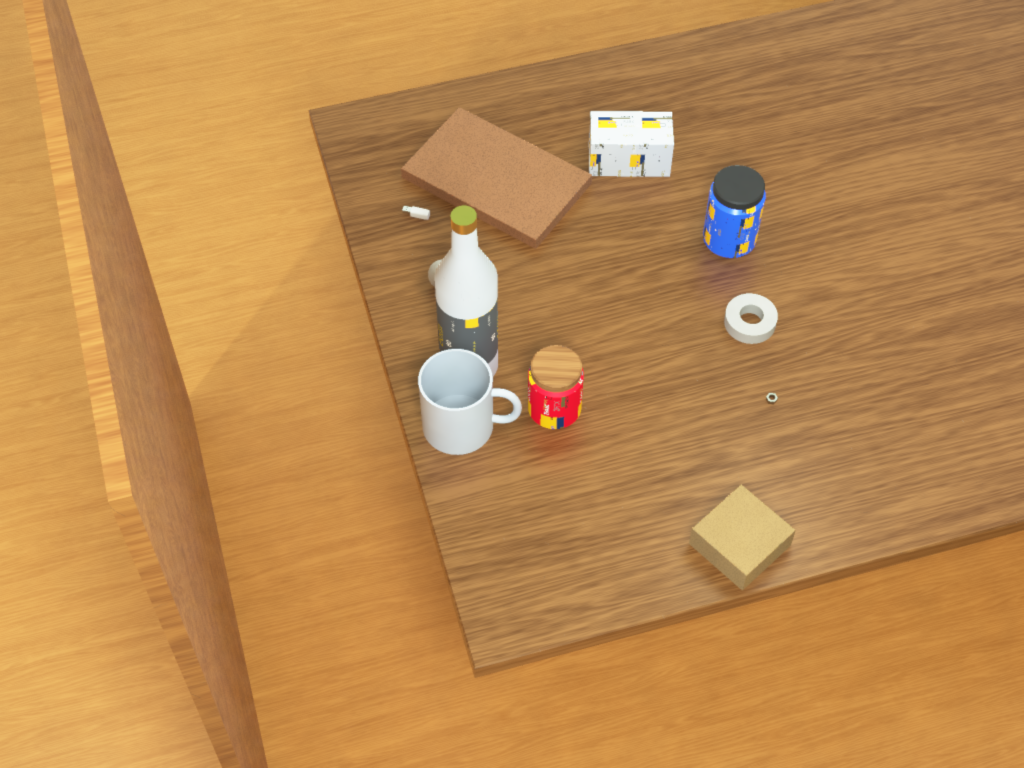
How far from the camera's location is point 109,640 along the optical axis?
102.87 inches

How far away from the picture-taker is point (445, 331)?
1.978m

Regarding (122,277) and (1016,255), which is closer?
(122,277)

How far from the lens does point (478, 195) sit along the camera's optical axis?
2.214 meters

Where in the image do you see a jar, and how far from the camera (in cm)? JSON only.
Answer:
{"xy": [734, 211], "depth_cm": 209.7}

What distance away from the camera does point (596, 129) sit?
221.8 cm

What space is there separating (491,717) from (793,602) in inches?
21.25

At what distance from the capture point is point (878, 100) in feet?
7.685

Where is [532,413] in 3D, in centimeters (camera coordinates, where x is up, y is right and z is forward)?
(-3.7, 2.6, 201.9)

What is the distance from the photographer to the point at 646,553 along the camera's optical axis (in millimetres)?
1930

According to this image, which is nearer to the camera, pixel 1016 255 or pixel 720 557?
pixel 720 557

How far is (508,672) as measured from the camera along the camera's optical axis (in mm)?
2583

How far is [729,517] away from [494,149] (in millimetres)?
668

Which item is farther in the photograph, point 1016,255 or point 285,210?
point 285,210

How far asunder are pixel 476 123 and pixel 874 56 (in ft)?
2.017

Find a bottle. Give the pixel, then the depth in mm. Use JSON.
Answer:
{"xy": [467, 293], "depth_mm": 1902}

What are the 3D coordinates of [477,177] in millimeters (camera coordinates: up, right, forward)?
(289, -48, 2232)

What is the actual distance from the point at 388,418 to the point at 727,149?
0.869 metres

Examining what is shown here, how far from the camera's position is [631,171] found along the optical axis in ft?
7.386
